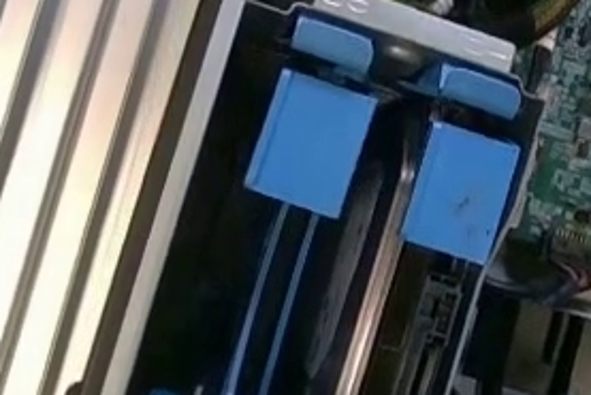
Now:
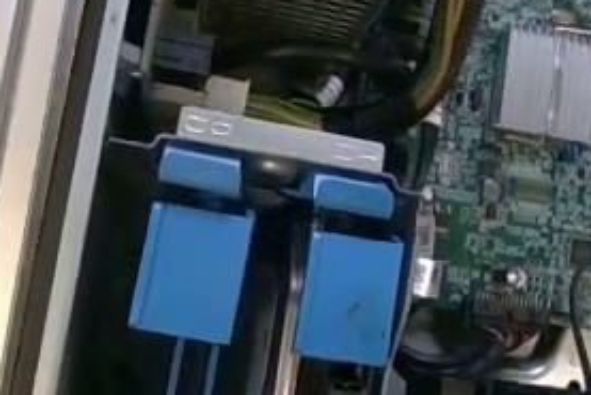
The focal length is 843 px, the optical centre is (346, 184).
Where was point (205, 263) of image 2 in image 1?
[325, 136]
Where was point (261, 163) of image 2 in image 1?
[389, 47]
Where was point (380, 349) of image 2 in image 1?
[483, 246]
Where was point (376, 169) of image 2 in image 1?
[504, 69]
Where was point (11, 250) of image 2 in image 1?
[107, 121]
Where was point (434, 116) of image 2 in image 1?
[548, 40]
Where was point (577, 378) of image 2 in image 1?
out of view
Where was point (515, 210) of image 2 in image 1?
out of view
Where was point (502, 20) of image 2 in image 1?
out of view
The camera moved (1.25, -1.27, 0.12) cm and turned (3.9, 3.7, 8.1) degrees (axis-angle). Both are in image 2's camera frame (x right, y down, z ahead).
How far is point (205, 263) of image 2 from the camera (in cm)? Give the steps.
Same point in image 1: (325, 136)
Lens distortion: small
With the camera's turn undone = (325, 136) rotated by (-3.9, -3.7, -8.1) degrees = (268, 200)
Disparity in x = 268 - 205 = 63 px
Pixels from centre = 268 - 346 = -78 px
Depth = (focal length × move right - pixels from centre × move ahead) / disparity = (843 × 1.25 - (-78) × 0.12) / 63 = (1053.75 - (-9.36)) / 63 = 1063.11 / 63 = 16.9 cm
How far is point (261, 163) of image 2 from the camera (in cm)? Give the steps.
Same point in image 1: (389, 47)
Lens distortion: small
With the camera's turn undone = (389, 47) rotated by (-3.9, -3.7, -8.1) degrees = (319, 104)
Disparity in y = 104 - 163 = -59 px
Pixels from centre = 104 - 184 = -80 px
Depth = (focal length × move down - pixels from centre × move ahead) / disparity = (843 × (-1.27) - (-80) × 0.12) / (-59) = (-1070.61 - (-9.6)) / (-59) = -1061.01 / (-59) = 18.0 cm
